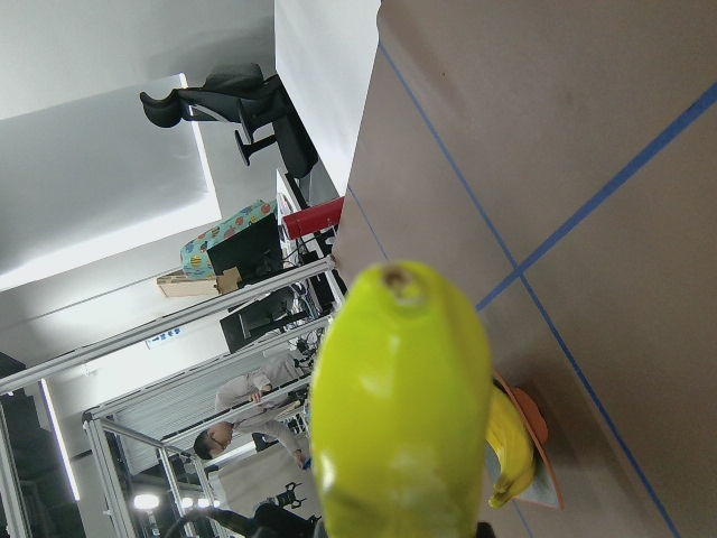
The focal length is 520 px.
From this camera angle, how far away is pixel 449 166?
0.71 metres

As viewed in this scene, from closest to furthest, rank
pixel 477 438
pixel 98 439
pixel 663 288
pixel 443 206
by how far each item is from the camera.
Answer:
pixel 477 438 → pixel 663 288 → pixel 443 206 → pixel 98 439

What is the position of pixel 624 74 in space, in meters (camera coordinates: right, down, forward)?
(0.213, -0.155, 0.414)

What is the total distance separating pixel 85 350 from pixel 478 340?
1.42m

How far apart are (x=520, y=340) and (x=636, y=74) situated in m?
0.40

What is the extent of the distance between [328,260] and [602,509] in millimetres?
967

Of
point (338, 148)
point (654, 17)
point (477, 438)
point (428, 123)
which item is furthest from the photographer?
point (338, 148)

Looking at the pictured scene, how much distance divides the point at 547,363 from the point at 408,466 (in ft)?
2.06

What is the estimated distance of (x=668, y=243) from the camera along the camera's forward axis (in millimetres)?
433

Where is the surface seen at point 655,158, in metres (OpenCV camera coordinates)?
(0.240, -0.088, 0.416)

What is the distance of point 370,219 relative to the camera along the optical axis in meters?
1.09

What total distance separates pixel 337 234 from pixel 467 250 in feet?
2.15

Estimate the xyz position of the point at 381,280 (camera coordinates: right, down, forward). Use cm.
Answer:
(0.5, 0.3, 10.5)

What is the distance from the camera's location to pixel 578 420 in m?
0.65

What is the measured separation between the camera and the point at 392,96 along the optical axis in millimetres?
795

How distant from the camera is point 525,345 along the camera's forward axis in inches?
27.56

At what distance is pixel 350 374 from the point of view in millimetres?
100

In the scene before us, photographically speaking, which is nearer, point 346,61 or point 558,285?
point 558,285

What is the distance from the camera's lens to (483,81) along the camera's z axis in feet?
1.90

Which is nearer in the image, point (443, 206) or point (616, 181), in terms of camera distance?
point (616, 181)

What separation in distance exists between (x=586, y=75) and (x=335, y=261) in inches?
42.54

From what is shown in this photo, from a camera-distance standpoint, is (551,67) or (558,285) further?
(558,285)

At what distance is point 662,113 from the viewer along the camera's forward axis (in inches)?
15.57
